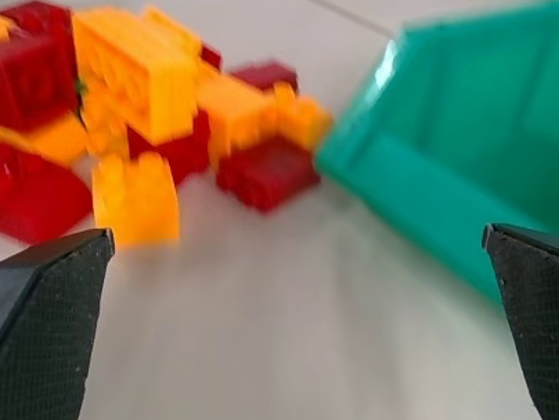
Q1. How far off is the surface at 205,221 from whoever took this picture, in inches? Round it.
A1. Around 9 in.

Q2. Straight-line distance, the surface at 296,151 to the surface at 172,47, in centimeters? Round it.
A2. I get 7 cm.

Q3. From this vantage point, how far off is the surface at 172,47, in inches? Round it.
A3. I'd estimate 8 in.

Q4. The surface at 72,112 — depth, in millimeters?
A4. About 250 mm from the camera.

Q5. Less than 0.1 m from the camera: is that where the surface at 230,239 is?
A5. no

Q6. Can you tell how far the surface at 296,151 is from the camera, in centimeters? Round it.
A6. Looks like 24 cm.

